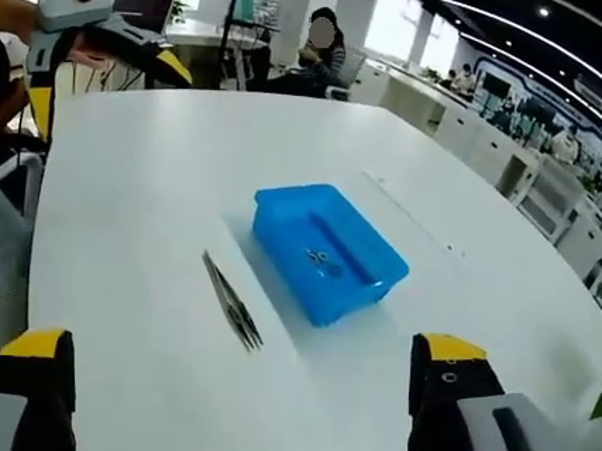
<question>The spot at (158,141): how much farther than the spot at (255,354) (millimeters)? Answer in a sentence.</question>
<answer>From the viewpoint, the spot at (158,141) is farther than the spot at (255,354) by approximately 214 millimeters.</answer>
<question>What distance is the spot at (303,20) from the camera at (millimeters)? Answer in a sentence.</question>
<answer>The depth at the spot at (303,20) is 3951 millimeters.</answer>
<question>Is the spot at (17,323) more in the foreground than the spot at (464,338)? Reply YES or NO.</question>
<answer>YES.</answer>
<question>What is the distance between the camera and the spot at (244,178) (millimeters)? Answer in a sentence.</question>
<answer>The spot at (244,178) sits 451 millimeters from the camera.</answer>
